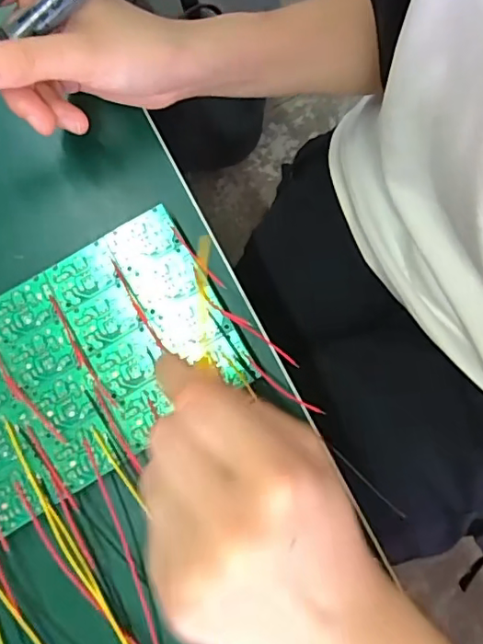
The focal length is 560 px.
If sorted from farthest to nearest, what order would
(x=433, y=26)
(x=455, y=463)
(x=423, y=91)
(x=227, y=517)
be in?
1. (x=455, y=463)
2. (x=423, y=91)
3. (x=433, y=26)
4. (x=227, y=517)

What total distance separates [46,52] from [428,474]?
1.094 ft

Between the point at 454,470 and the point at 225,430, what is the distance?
23.3 centimetres

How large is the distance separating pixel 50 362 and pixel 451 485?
0.857ft

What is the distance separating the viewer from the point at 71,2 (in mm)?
239

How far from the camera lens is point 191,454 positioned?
0.20 m

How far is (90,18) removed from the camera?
0.25m

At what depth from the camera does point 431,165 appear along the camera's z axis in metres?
0.33

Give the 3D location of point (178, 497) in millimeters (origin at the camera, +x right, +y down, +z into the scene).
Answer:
(-21, 57, 202)

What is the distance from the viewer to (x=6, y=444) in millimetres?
282

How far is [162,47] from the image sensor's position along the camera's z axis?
0.854 ft

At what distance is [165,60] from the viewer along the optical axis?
0.27 m

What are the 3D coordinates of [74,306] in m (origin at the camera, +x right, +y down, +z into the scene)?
(-0.084, -0.009, 0.287)

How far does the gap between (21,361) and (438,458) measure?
0.862 feet

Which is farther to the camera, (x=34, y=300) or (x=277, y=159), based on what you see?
(x=277, y=159)

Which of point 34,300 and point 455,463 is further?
point 455,463

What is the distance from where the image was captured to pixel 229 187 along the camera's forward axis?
3.538 feet

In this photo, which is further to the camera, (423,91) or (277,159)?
(277,159)

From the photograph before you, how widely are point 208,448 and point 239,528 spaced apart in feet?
0.09

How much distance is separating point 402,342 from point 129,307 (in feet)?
0.70

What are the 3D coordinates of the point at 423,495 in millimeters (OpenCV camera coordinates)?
(118, 108, 382)

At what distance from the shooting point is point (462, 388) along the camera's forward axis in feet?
1.25

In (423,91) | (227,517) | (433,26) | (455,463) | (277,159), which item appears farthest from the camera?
(277,159)
